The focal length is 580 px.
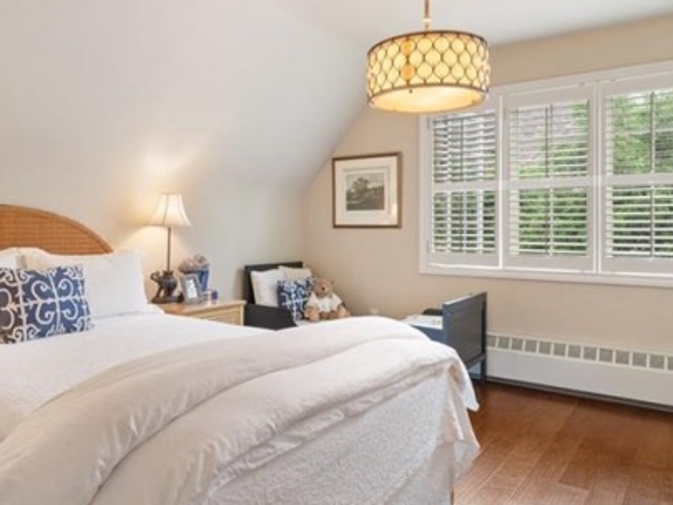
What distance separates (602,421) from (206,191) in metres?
3.05

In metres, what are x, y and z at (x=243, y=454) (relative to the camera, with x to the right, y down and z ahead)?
(-0.23, 0.48, 1.37)

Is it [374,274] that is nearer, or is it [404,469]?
[404,469]

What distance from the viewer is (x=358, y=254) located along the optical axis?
5.07 m

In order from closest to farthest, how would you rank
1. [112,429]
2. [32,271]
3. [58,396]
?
[112,429], [58,396], [32,271]

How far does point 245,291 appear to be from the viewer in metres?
4.80

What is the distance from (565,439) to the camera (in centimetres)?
338

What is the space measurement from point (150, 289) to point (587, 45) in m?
3.43

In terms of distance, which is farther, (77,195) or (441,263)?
(441,263)

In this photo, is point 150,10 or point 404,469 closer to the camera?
point 404,469

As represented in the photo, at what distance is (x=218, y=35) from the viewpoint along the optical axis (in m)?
3.27

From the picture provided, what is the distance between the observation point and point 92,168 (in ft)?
11.3

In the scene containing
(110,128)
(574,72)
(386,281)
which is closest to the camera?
(110,128)

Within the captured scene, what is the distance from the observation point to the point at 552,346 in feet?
13.8

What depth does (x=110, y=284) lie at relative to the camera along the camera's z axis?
304 centimetres

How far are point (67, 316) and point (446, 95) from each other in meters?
1.96

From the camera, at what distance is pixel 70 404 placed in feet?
4.57

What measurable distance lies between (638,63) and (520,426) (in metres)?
2.40

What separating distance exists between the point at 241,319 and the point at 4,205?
1.71 meters

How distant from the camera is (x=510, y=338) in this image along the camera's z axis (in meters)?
4.36

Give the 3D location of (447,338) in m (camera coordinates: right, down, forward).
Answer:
(0.66, 0.52, 3.69)

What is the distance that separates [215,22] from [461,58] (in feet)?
5.68

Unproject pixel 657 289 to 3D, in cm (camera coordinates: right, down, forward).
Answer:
(200, 23, 394)
